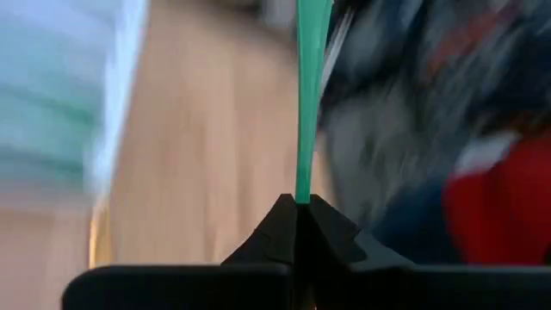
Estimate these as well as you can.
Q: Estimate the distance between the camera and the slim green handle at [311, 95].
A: 0.089 m.
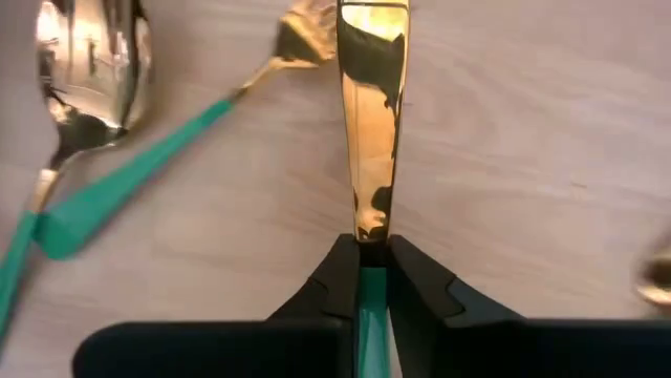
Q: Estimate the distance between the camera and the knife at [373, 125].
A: 0.091 m.
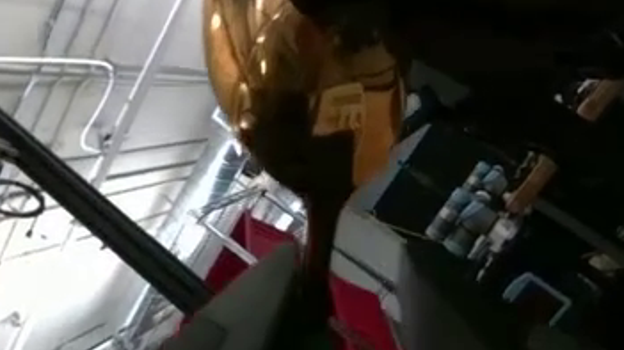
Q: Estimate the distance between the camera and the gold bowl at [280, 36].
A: 0.093 m.
